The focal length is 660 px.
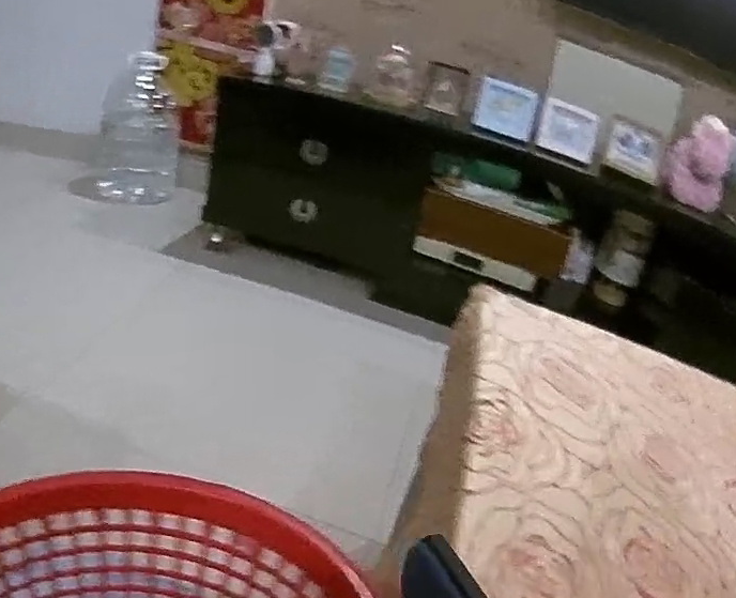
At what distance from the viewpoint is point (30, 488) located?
0.840ft

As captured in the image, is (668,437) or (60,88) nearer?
(668,437)

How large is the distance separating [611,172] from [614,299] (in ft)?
1.223

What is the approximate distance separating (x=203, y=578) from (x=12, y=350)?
973mm

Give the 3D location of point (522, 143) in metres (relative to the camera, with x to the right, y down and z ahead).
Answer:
(0.356, -0.343, 1.429)

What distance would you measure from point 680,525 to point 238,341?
97.5cm

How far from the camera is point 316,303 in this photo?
1501 millimetres

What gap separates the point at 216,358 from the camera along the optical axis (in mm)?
1214

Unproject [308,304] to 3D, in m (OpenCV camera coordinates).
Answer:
(-0.134, 0.012, 1.493)

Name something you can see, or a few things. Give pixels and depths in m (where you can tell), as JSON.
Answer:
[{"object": "red mesh basket", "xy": [133, 510]}, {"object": "water jug", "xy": [139, 137]}, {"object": "dark TV cabinet", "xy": [391, 199], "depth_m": 1.496}]

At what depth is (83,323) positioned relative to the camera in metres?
1.213

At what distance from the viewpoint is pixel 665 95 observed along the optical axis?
5.394 feet

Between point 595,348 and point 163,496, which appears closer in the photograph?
point 163,496

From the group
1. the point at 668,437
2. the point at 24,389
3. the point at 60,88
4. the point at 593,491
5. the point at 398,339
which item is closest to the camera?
the point at 593,491

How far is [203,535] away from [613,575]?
0.899 ft

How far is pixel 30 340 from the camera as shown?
1.120 meters

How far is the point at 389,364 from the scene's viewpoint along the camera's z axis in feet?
4.431

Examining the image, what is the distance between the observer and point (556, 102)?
1426 mm
